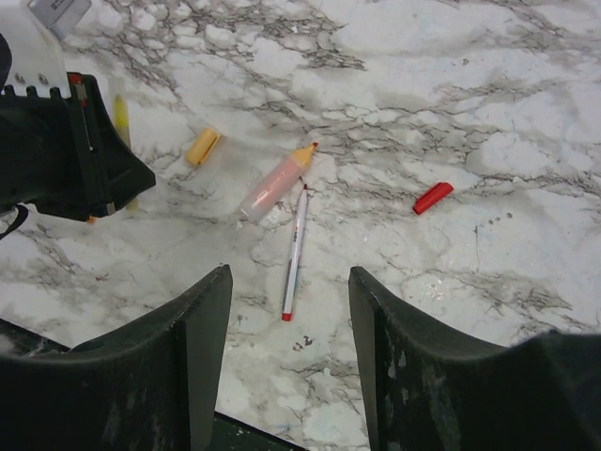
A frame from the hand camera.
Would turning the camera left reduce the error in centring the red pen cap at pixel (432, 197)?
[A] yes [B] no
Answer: B
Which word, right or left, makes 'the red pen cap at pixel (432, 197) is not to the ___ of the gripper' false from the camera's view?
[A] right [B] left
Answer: A
